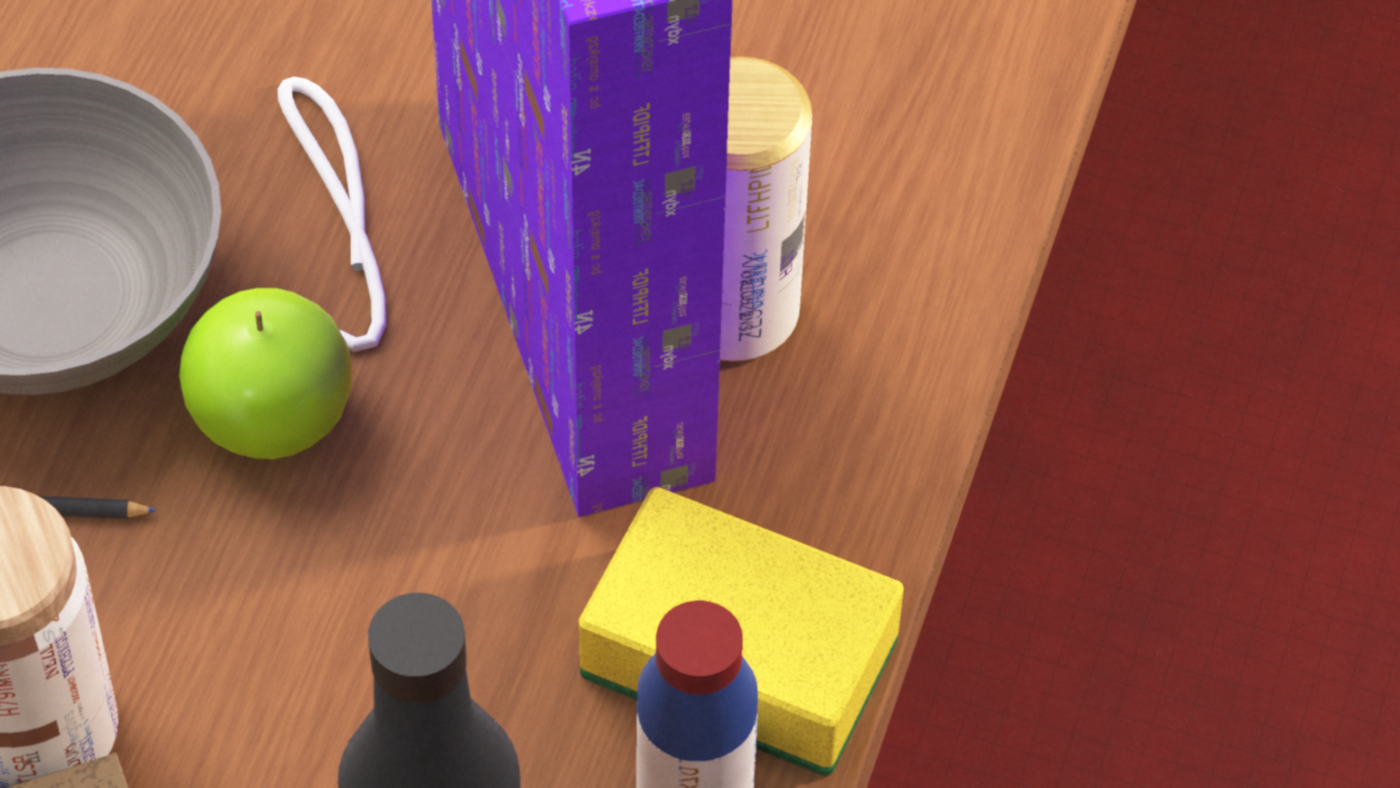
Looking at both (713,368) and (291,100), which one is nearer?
(713,368)

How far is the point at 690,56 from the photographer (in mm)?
1289

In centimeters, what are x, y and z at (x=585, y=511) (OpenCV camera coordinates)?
(-4.4, 4.5, 150.3)

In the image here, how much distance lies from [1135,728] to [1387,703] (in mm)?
148

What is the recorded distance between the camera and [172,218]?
1556 mm

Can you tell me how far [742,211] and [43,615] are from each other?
0.306 m

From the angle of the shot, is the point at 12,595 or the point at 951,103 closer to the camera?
the point at 12,595

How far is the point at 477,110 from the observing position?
4.906 ft

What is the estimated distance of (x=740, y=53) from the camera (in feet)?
5.359

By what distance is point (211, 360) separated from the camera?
1477 mm

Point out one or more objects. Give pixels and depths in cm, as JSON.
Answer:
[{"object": "bottle", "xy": [697, 703], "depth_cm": 134.3}]

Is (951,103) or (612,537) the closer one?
(612,537)

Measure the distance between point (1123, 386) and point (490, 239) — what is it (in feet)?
2.953

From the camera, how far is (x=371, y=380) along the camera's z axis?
1.539 m

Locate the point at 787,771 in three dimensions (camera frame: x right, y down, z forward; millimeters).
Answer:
(32, 140, 1446)

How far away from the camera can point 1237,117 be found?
249.5cm

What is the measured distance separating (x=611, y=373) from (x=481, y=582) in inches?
4.38

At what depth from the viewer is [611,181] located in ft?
4.372
